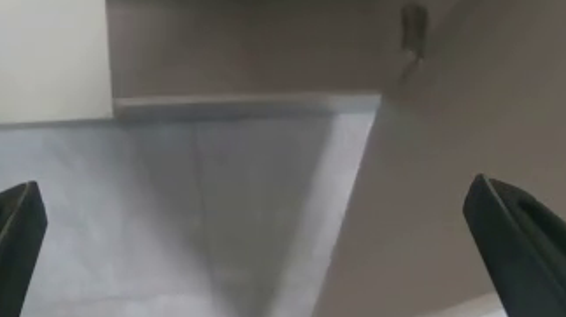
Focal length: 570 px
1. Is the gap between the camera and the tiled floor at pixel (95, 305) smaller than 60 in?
yes
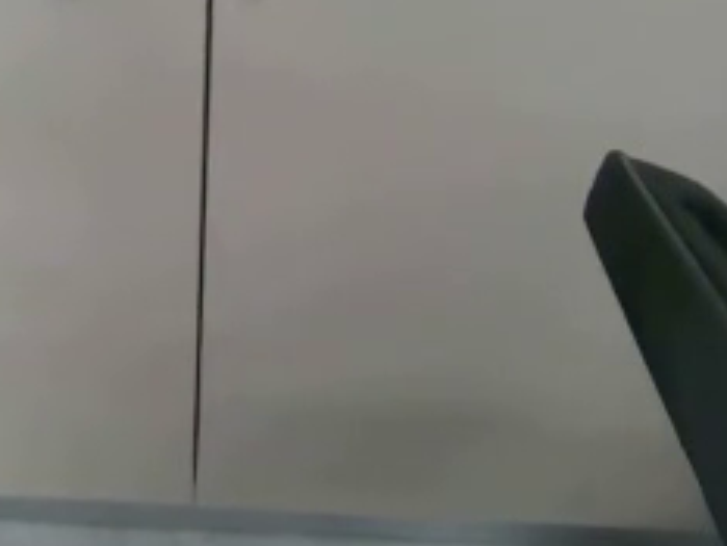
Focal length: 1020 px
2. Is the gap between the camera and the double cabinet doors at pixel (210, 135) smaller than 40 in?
yes
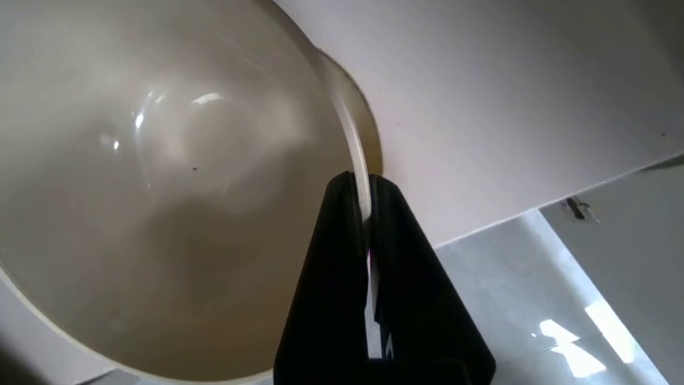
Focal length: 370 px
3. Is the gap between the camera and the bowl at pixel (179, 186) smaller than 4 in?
no
